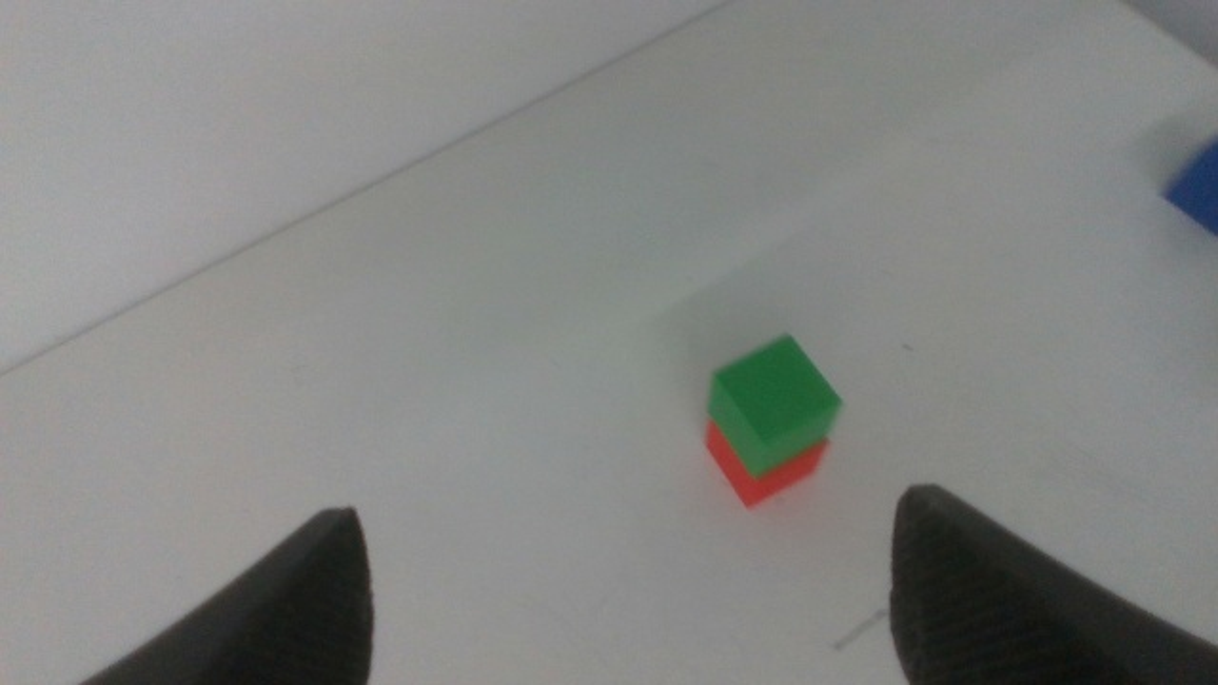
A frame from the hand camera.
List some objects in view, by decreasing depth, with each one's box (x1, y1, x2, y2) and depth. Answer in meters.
- blue cube: [1167, 141, 1218, 234], 0.578 m
- green cube: [708, 335, 841, 478], 0.439 m

